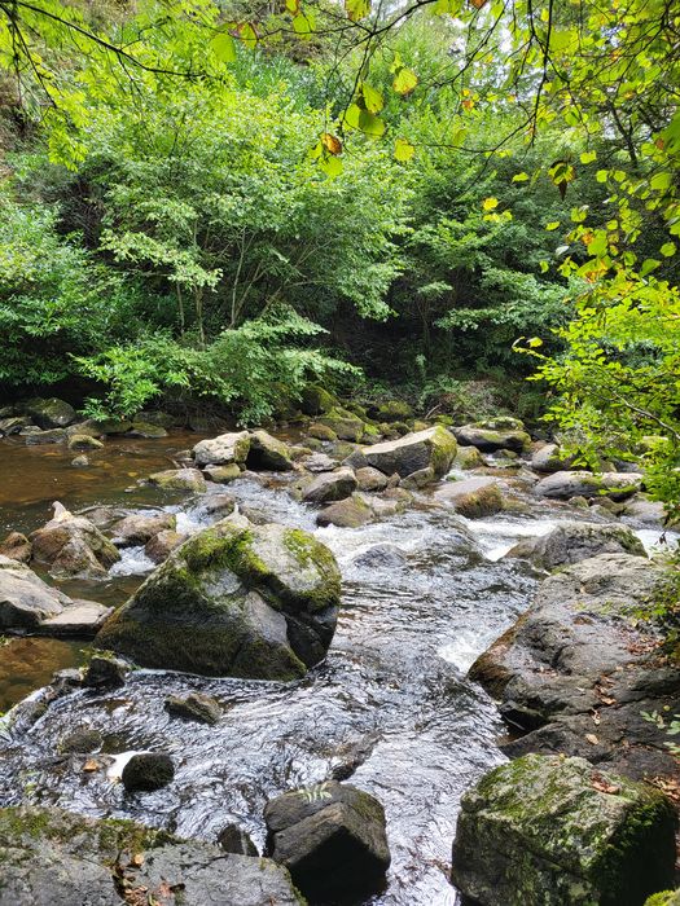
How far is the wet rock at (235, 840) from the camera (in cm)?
270.0
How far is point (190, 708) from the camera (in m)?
3.43
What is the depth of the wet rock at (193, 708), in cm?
348.8
